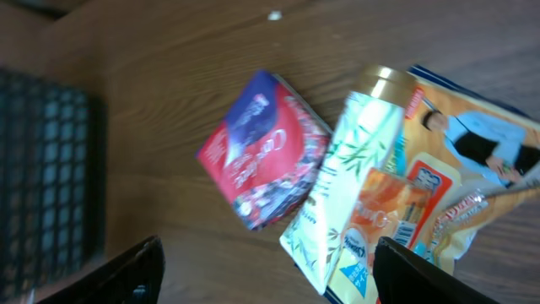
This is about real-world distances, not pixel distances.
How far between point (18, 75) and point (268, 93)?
16.42 inches

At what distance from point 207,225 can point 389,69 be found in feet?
0.986

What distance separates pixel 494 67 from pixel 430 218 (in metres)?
0.139

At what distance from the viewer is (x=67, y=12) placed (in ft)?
2.128

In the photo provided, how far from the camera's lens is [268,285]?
330 millimetres

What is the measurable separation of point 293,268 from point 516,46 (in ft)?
0.962

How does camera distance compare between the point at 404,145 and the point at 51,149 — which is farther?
the point at 51,149

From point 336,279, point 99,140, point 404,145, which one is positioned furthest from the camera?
point 99,140

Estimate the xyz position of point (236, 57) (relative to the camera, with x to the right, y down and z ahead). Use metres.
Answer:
(-0.042, -0.126, 0.368)

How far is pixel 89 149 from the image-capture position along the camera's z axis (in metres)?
0.506

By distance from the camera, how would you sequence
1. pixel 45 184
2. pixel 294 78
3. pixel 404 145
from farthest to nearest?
pixel 45 184
pixel 294 78
pixel 404 145

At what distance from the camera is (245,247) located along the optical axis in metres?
0.350

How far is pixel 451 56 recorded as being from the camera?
0.239 m

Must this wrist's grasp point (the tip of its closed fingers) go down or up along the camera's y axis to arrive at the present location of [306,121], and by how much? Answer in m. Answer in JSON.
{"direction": "up", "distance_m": 0.062}

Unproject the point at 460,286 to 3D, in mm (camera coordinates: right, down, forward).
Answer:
(43, 30, 61)

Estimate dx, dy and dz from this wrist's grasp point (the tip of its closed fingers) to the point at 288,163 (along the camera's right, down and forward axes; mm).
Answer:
(19, -23, 161)

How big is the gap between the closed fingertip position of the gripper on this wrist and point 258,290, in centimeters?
28.0

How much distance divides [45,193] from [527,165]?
59.6cm

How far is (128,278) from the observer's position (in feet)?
0.236

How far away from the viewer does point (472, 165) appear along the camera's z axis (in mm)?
188

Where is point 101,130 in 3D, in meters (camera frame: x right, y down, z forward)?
(-0.322, -0.039, 0.528)

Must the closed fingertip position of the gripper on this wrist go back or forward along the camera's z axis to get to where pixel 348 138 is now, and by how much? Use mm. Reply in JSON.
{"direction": "forward", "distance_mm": 132}

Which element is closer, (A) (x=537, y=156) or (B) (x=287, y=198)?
(A) (x=537, y=156)

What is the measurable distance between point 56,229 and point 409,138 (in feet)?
1.789

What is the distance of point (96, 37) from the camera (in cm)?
57.1

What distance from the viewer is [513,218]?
0.214m

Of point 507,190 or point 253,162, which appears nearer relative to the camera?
point 507,190
